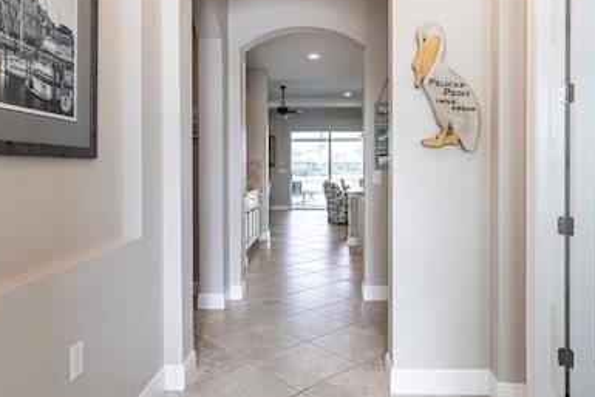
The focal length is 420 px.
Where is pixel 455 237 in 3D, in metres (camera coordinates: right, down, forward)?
(0.84, 0.20, 2.17)

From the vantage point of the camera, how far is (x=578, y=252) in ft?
6.09

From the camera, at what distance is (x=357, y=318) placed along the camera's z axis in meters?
3.41

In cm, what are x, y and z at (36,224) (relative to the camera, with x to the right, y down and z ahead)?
(-85, 8, 144)

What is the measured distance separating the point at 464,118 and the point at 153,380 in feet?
6.81

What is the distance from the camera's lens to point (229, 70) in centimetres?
376

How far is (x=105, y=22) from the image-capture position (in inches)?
73.5

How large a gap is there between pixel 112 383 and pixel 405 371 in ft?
4.65

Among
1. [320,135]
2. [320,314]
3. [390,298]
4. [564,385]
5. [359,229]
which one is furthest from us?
[320,135]

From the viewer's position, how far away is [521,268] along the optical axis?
2.03 meters

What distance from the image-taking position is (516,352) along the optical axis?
206 cm

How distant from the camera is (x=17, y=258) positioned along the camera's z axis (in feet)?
4.46

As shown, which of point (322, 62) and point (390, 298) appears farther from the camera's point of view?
point (322, 62)

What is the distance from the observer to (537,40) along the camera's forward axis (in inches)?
72.5

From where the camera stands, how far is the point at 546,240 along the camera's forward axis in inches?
74.5

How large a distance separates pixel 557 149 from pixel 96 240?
81.5 inches

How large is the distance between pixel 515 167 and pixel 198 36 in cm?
278

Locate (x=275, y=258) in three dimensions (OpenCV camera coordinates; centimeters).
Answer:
(-27, 81, 584)

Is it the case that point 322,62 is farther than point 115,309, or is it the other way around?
point 322,62

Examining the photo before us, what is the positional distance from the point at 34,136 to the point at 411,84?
65.6 inches

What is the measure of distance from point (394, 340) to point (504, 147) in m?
1.16

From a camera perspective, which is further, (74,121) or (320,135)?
(320,135)

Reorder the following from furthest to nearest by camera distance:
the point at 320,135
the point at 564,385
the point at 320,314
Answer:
the point at 320,135 > the point at 320,314 > the point at 564,385
